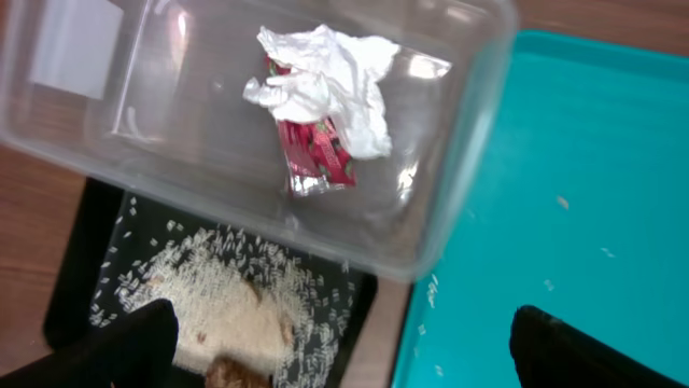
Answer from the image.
Q: Give the depth of pixel <503, 44> relative to the camera. Use cm. Number only.
A: 20.5
Q: Give a pixel on the red-and-silver wrapper, and its distance along the optical axis in cm. If something is missing from the image, reply "None".
A: <314, 156>, 29.3 centimeters
